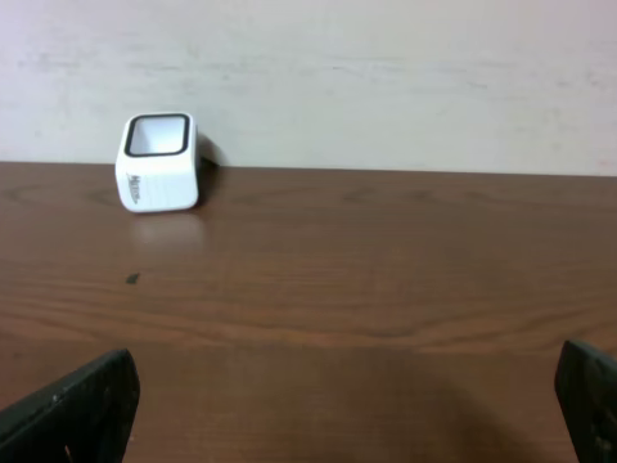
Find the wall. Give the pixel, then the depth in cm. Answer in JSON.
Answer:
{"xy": [446, 77], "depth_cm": 51.1}

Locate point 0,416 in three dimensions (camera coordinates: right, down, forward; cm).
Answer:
(-4.8, 2.9, 6.8)

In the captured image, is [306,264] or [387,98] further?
[387,98]

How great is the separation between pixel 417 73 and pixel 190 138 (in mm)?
288

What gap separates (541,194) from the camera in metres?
0.520

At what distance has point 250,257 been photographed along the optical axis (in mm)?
419

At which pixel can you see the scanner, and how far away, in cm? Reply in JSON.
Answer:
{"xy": [160, 160], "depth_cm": 47.1}

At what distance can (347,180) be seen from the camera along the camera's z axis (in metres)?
0.565

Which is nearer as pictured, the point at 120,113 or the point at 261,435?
the point at 261,435

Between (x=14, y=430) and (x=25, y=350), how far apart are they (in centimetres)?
31.7

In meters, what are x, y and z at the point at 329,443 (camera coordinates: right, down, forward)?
(0.013, 0.127, 0.250)

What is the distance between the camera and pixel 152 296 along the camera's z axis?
374 millimetres

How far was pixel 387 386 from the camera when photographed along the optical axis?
0.282 metres

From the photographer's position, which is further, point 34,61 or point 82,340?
point 34,61

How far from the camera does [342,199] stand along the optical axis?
1.697 feet

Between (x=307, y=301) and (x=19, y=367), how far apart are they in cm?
21.4

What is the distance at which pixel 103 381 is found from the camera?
0.278ft

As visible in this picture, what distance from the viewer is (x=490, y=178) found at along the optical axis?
0.565 metres

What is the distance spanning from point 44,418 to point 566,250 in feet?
1.525
